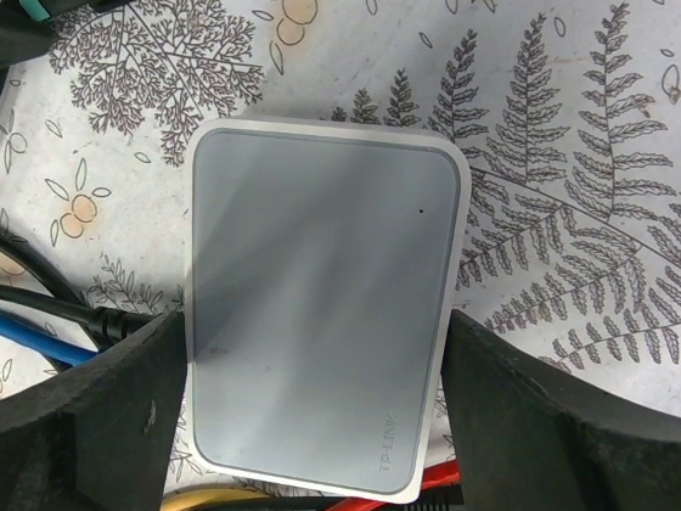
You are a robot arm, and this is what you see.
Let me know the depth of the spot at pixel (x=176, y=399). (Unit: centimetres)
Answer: Approximately 13.2 cm.
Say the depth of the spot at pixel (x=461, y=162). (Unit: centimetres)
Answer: Approximately 12.5 cm.
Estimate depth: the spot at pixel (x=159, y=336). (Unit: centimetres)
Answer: Approximately 12.0 cm.
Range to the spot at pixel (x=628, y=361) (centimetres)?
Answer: Approximately 15.6 cm.
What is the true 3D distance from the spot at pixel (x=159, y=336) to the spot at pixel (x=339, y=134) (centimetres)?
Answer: Approximately 6.4 cm.
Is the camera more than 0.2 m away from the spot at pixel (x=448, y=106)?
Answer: No.
